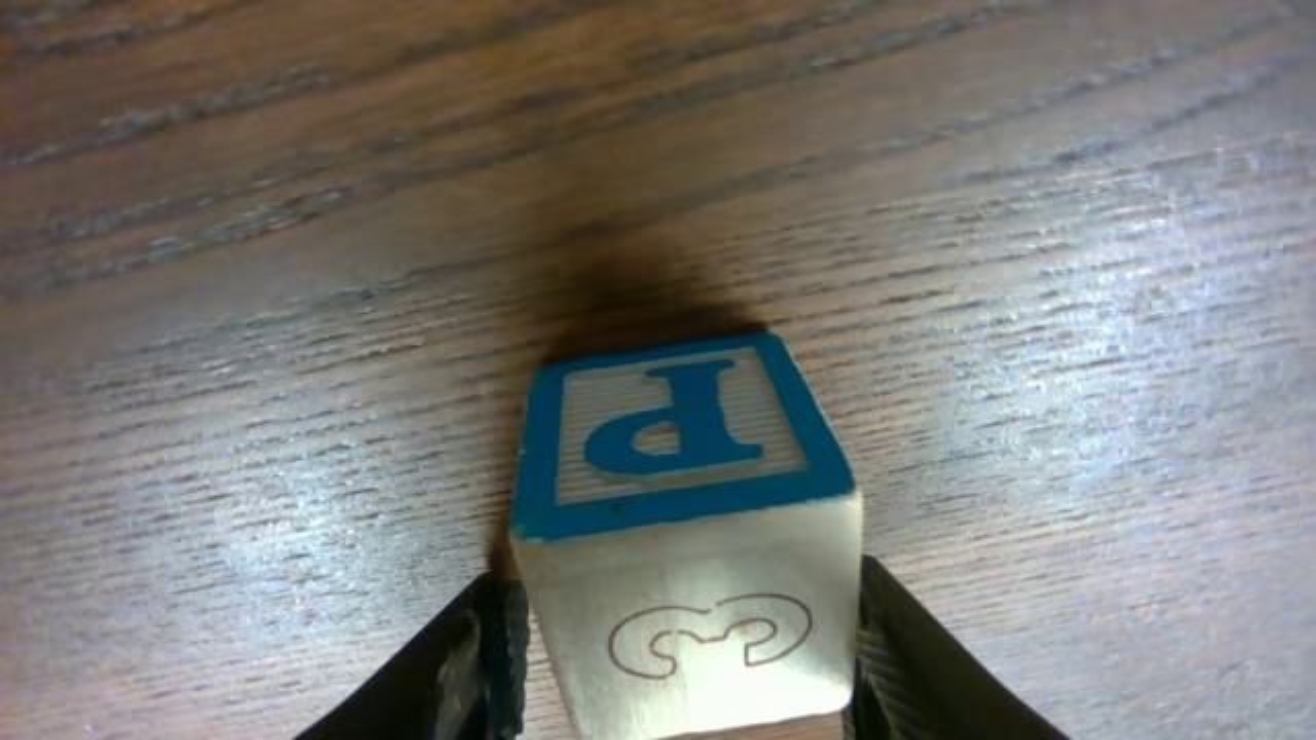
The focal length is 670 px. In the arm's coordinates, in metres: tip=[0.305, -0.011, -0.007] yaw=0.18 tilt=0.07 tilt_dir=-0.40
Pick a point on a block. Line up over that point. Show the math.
Block: pixel (687, 512)
Where the gripper would land: (651, 583)
Gap right in the picture ≈ 0.001 m
Gap up in the picture ≈ 0.035 m
Picture right, in the arm's axes = (cos(yaw), sin(yaw)) = (cos(0.18), sin(0.18)) = (0.984, 0.179)
Picture up, in the arm's axes = (-sin(yaw), cos(yaw)) = (-0.179, 0.984)
Move = gap right · picture right + gap up · picture up = 0.001 · (0.984, 0.179) + 0.035 · (-0.179, 0.984) = (-0.005, 0.035) m
Target = tip + move = (0.305, -0.011) + (-0.005, 0.035) = (0.300, 0.024) m
Length of the move = √((-0.005)² + 0.035²) = 0.035 m
Lined up to begin with (within 0.02 m)? 0.035 ≥ 0.02, so no
